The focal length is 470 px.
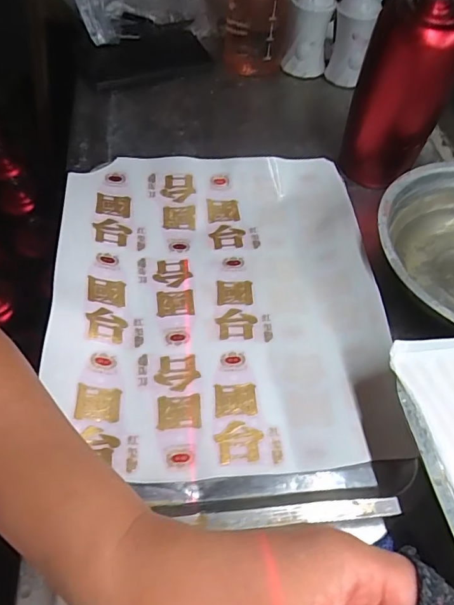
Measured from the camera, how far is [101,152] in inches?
19.69

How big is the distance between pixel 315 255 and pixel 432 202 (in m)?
0.14

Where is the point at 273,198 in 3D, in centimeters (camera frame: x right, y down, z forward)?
(4.7, -10.5, 46.8)

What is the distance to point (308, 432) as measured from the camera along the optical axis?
1.104 ft

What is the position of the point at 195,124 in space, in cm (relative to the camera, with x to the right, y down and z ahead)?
(-3.5, -20.2, 53.4)

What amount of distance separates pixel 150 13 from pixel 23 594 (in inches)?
27.68

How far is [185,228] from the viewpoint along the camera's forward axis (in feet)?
1.47

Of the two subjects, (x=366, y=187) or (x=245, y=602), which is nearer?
(x=245, y=602)

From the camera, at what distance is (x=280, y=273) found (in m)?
0.42

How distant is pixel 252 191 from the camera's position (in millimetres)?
473

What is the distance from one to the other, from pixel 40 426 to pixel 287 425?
0.598ft

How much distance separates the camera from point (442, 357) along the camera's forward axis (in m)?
0.31

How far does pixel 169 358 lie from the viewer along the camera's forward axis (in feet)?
1.21

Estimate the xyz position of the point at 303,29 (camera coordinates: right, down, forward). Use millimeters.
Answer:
(96, -340, 579)

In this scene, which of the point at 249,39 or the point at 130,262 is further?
the point at 249,39

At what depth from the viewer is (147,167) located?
470 mm

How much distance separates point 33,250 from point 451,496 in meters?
0.68

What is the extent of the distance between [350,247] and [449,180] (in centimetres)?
12.5

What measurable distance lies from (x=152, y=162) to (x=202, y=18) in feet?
1.18

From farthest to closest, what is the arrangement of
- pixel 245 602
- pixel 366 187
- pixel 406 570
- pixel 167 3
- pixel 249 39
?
pixel 167 3, pixel 249 39, pixel 366 187, pixel 406 570, pixel 245 602

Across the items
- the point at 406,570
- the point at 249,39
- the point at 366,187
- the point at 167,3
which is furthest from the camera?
the point at 167,3

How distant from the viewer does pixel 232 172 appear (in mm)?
478

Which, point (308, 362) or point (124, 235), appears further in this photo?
point (124, 235)
